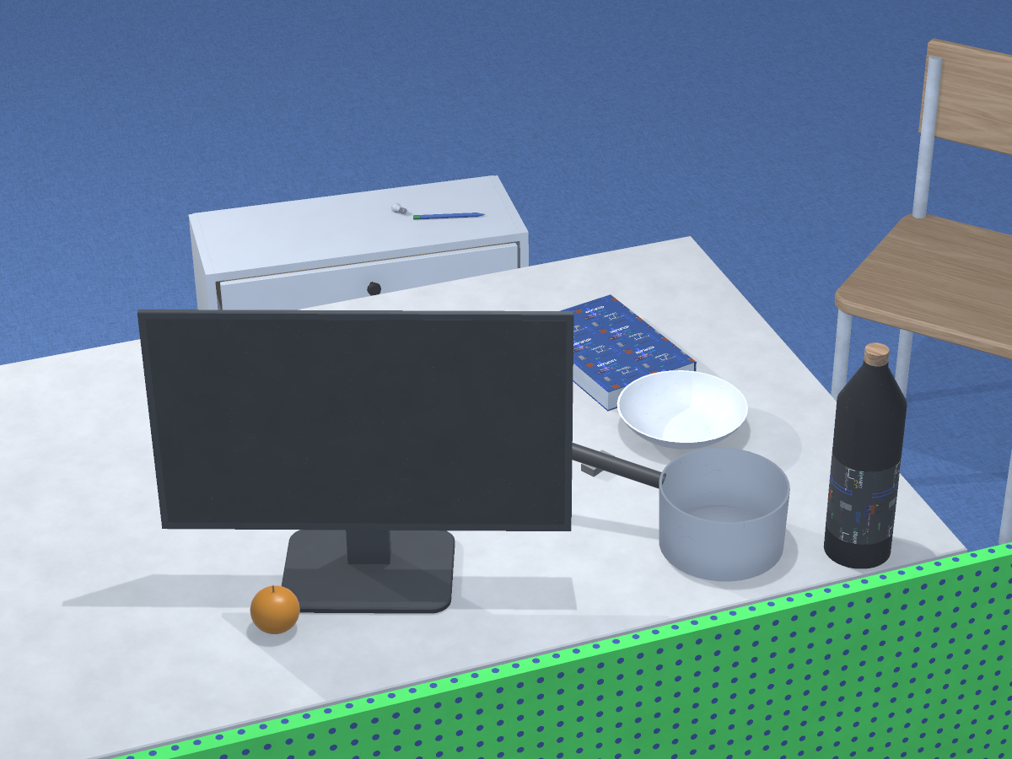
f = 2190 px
Measured across, the monitor located at x=362, y=438 comes to 1.7 feet.
For the monitor located at x=362, y=438 versus the bowl located at x=682, y=408, closer to the camera is the monitor.
From the viewpoint of this photo, the book located at x=618, y=350 is 10.7 feet away.
